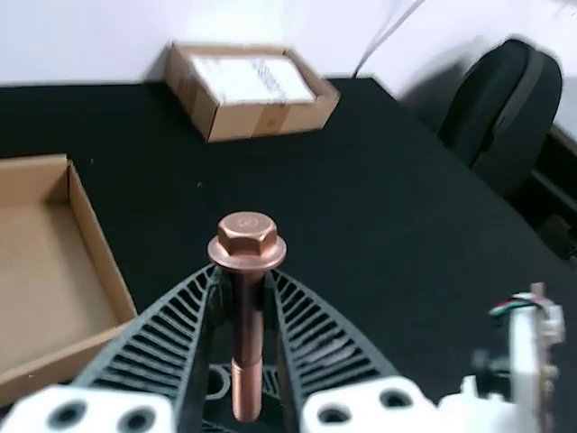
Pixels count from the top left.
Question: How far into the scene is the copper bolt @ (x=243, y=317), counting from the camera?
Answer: 4.7 inches

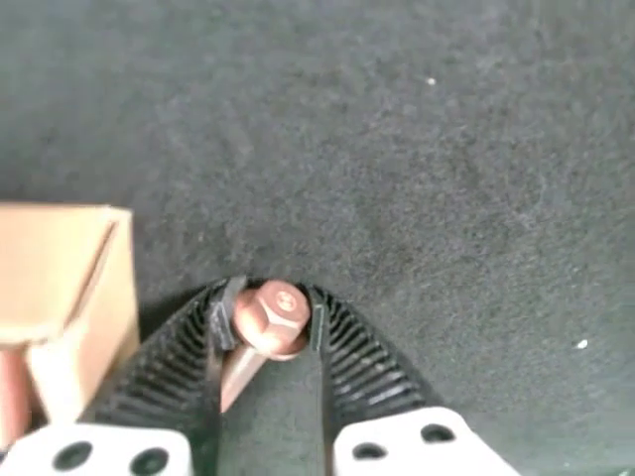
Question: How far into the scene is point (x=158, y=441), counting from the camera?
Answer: 2.9 inches

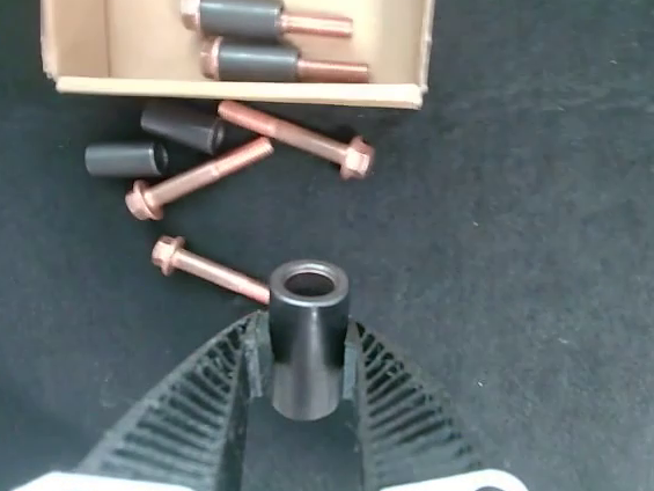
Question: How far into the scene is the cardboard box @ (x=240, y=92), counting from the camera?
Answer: 8.2 inches

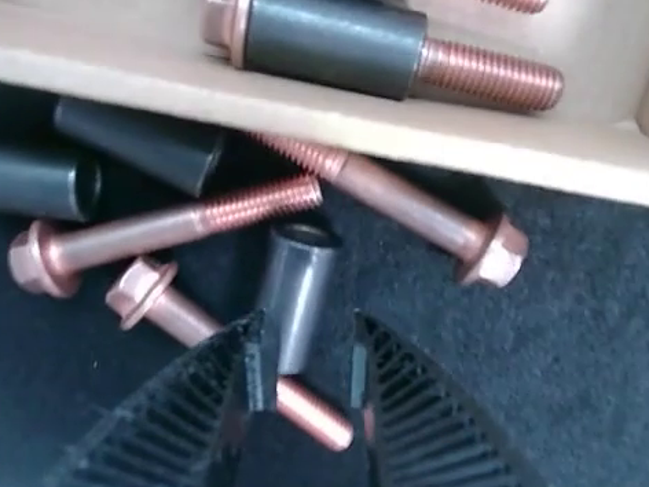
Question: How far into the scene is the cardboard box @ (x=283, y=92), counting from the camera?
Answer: 4.5 inches

